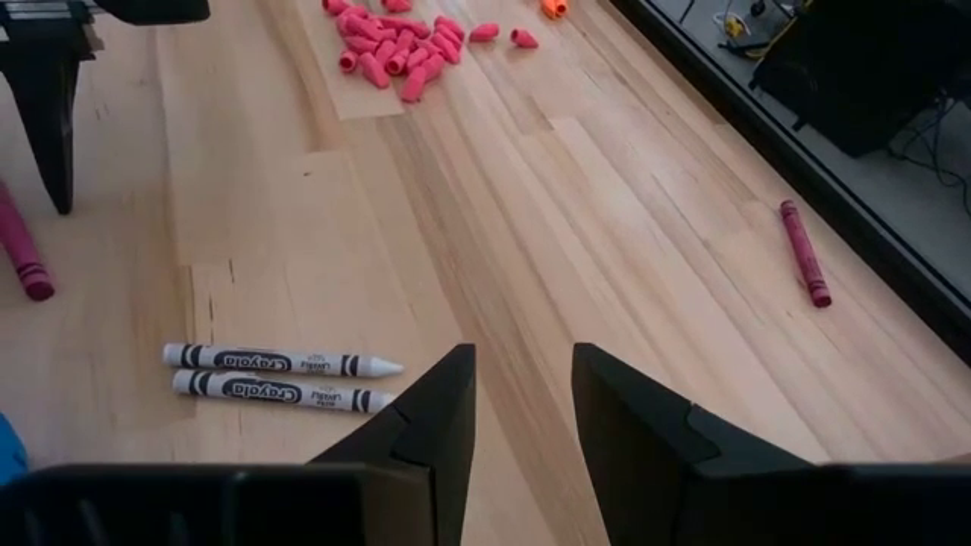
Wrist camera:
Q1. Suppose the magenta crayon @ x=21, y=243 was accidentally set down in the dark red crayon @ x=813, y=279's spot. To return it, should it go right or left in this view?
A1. left

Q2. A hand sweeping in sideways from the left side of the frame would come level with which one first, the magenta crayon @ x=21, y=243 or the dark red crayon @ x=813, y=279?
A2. the magenta crayon

